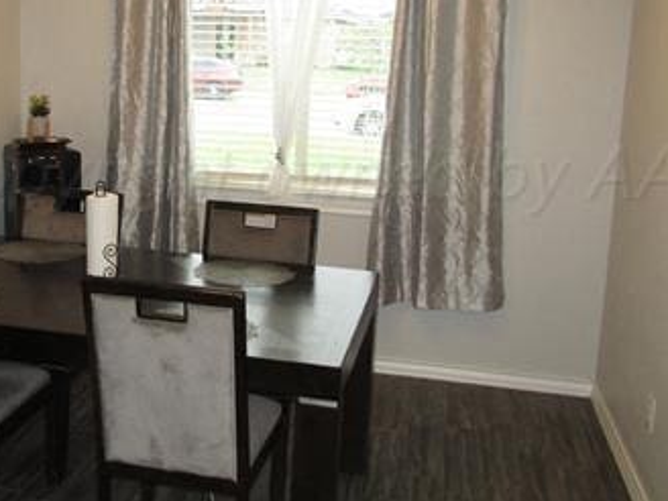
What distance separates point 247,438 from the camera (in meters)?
2.59

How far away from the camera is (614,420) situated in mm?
4104

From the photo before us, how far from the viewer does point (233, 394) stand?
2.53m

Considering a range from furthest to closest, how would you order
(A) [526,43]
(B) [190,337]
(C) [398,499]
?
(A) [526,43]
(C) [398,499]
(B) [190,337]

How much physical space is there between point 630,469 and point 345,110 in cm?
199

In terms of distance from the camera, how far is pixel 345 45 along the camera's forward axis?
438 cm

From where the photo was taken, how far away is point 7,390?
293cm

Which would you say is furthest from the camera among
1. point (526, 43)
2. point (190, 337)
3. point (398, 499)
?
point (526, 43)

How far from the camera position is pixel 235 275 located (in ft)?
10.8

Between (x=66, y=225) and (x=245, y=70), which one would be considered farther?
(x=245, y=70)

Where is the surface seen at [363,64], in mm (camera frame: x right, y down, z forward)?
(142, -905, 4393)

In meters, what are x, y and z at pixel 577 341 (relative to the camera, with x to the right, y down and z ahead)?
(1.15, 0.43, 4.58)

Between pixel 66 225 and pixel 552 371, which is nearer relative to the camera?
pixel 66 225

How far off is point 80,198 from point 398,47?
64.5 inches

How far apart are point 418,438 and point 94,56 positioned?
2473mm

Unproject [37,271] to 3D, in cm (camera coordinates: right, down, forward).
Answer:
(-109, 8, 324)

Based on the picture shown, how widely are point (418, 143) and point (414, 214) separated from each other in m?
0.34

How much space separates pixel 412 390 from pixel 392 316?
1.22ft

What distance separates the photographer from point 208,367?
2.50 metres

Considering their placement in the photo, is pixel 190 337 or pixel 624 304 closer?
pixel 190 337

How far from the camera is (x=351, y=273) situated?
3.46 metres

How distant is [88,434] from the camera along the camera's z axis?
3.74 m

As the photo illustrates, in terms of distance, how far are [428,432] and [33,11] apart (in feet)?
9.45
